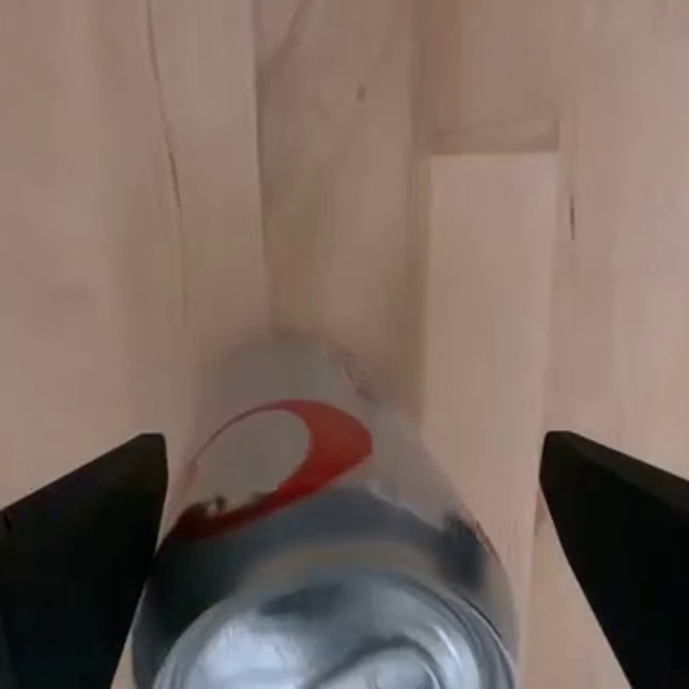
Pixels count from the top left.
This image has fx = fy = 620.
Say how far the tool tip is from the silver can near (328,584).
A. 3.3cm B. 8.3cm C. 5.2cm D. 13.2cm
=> A.
